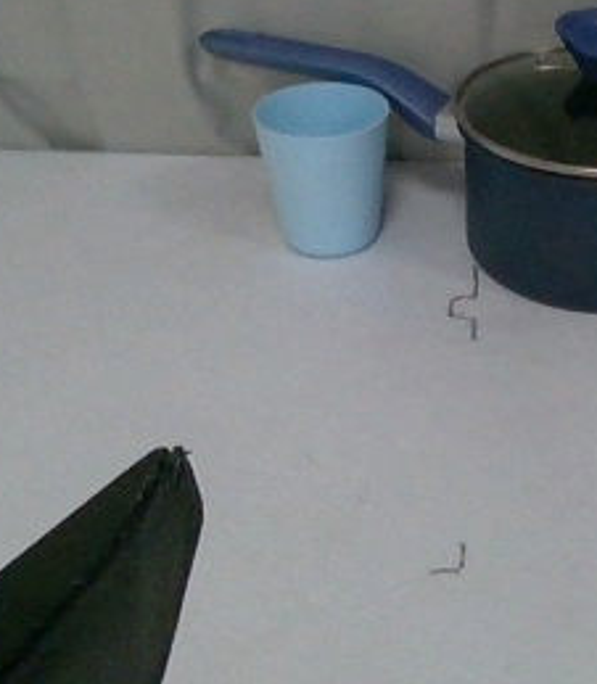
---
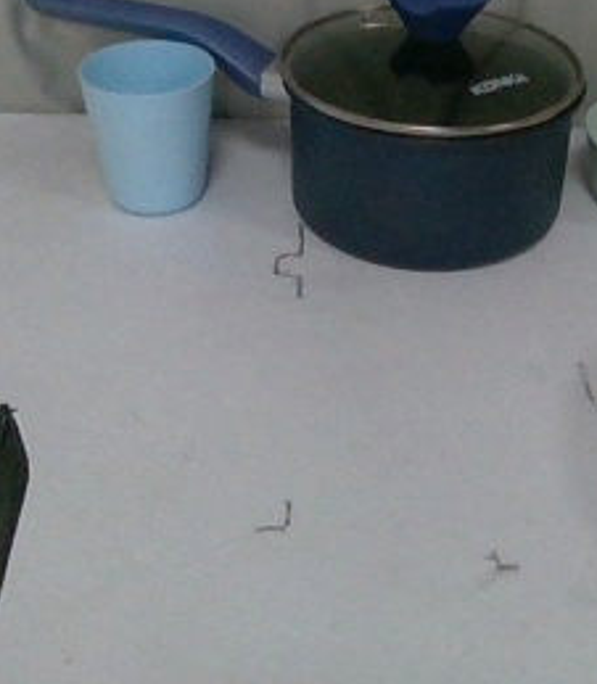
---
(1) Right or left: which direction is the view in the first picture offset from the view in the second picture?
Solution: left
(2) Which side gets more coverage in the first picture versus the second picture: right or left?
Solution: left
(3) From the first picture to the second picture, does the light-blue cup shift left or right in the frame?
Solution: left
